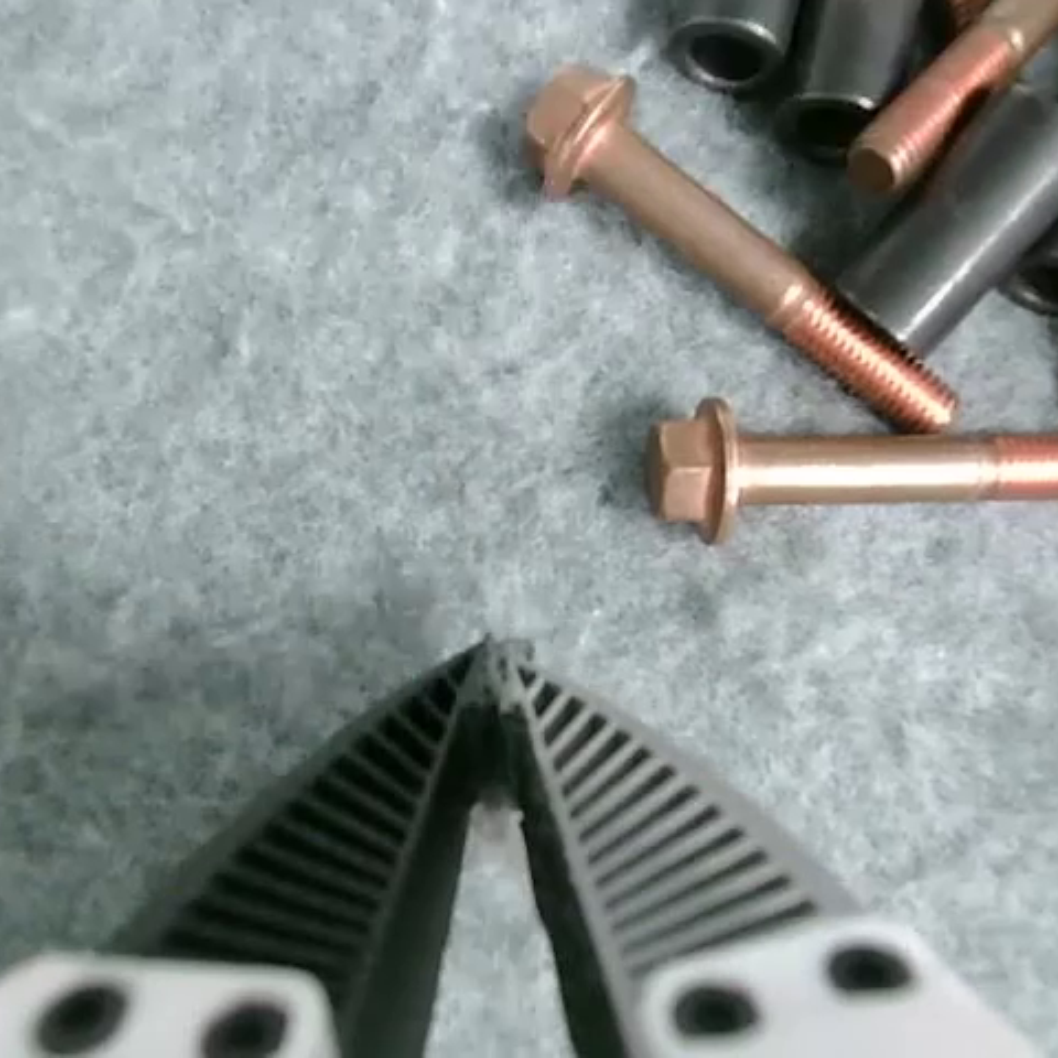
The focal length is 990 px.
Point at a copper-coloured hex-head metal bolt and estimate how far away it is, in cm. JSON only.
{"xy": [580, 137], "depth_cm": 15.1}
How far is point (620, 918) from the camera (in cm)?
8.4
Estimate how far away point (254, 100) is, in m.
0.165
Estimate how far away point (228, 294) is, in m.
0.162
